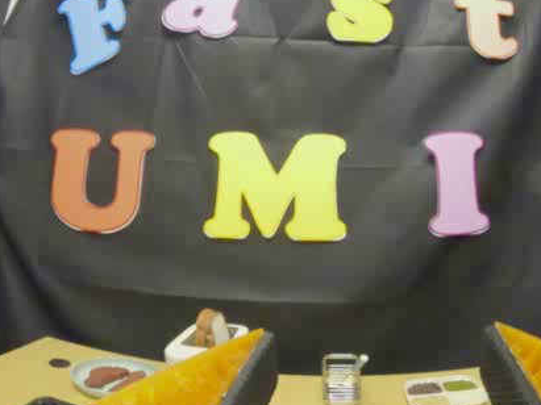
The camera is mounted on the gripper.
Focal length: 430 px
> Depth of the surface at [471, 372] from the viewer? [mm]
780 mm
> For this image, determine the depth of the surface at [28, 122]. [mm]
1199 mm
> Tell me if the surface at [308, 151] is nearer to the camera than 500 mm. (yes/no)
No
> What's the depth to the surface at [527, 368]? [mm]
106 mm
